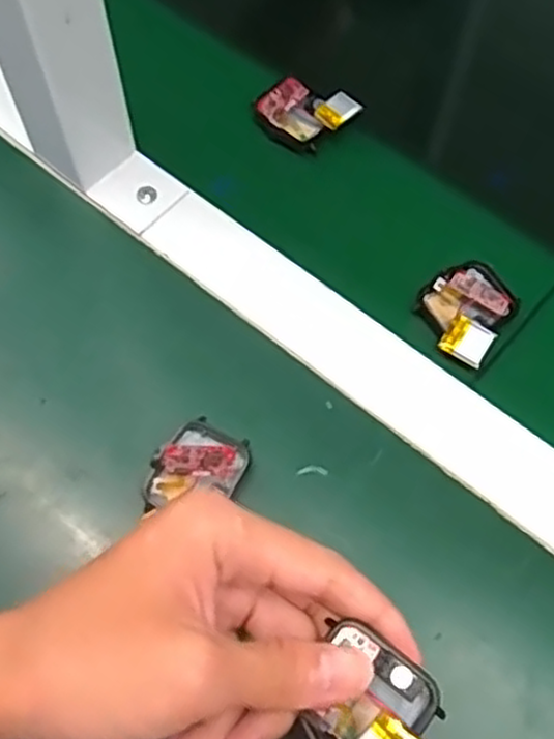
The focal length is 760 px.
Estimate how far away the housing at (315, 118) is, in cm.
42.6
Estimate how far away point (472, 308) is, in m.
0.367
